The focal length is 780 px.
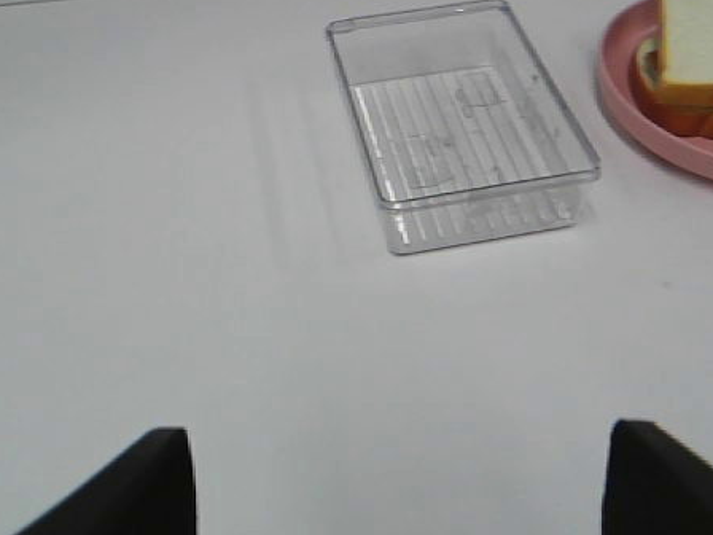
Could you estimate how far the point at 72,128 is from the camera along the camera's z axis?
56.3cm

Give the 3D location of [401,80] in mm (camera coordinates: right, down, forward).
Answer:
(34, -140, 587)

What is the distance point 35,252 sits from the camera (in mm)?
487

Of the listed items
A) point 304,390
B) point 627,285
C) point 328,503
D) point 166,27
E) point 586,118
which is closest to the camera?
point 328,503

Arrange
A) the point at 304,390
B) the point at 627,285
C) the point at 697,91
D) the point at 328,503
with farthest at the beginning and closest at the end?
the point at 697,91 > the point at 627,285 > the point at 304,390 > the point at 328,503

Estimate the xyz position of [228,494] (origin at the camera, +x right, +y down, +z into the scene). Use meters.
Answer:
(-0.061, 0.108, 0.378)

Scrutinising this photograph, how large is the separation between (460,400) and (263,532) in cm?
11.8

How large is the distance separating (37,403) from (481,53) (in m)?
0.385

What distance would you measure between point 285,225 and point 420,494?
19.6cm

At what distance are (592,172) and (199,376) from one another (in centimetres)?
24.6

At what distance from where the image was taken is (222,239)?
48.8cm

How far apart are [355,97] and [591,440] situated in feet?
1.004

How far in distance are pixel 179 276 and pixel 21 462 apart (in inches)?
5.16

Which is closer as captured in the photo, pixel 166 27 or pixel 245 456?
pixel 245 456

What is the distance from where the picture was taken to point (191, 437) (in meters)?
0.400

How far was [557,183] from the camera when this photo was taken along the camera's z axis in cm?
44.3

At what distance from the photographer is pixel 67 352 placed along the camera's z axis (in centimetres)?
43.8

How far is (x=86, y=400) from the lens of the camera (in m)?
0.417

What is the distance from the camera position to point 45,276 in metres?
0.475

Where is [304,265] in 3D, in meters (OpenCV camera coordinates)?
(-0.031, -0.001, 0.472)

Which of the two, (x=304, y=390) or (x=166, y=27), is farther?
(x=166, y=27)

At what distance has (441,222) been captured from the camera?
1.495 feet

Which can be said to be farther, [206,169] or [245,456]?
[206,169]
